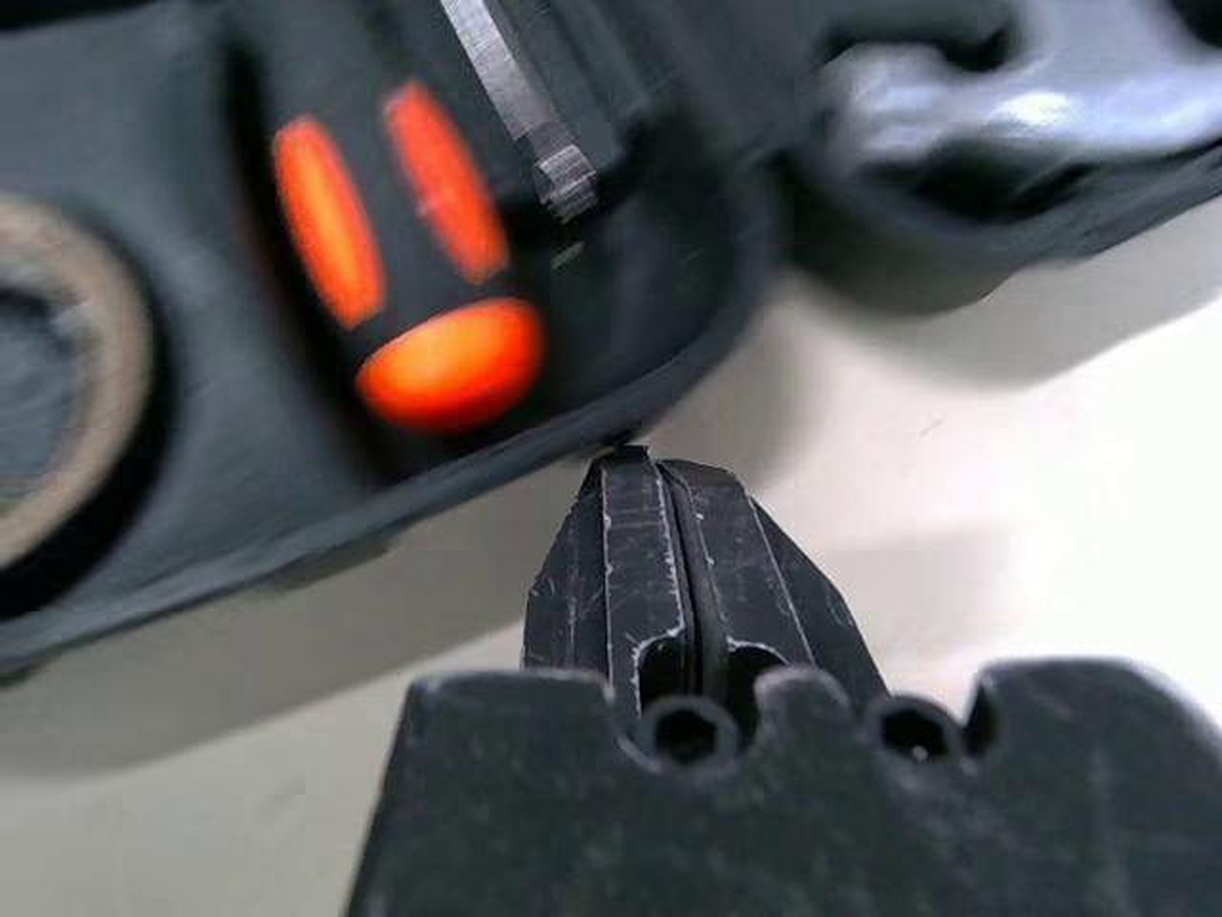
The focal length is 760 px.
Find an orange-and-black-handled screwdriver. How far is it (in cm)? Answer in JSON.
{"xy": [392, 220], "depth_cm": 10.4}
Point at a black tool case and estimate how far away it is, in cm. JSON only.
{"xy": [256, 476], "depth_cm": 9.5}
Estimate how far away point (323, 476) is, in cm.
9.6
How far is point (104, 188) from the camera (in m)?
0.107
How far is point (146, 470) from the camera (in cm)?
9.4
